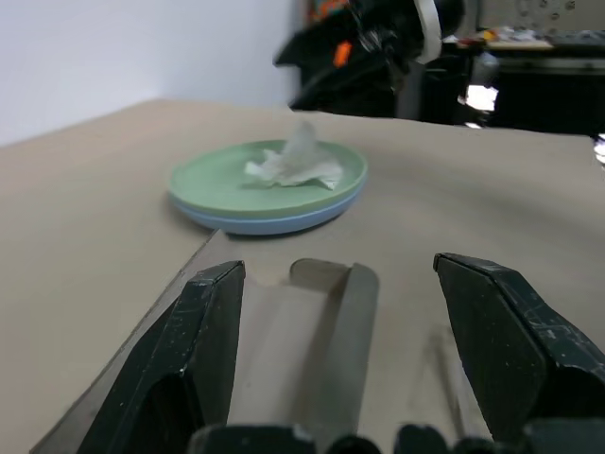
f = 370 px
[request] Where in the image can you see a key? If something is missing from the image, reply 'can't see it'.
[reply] can't see it
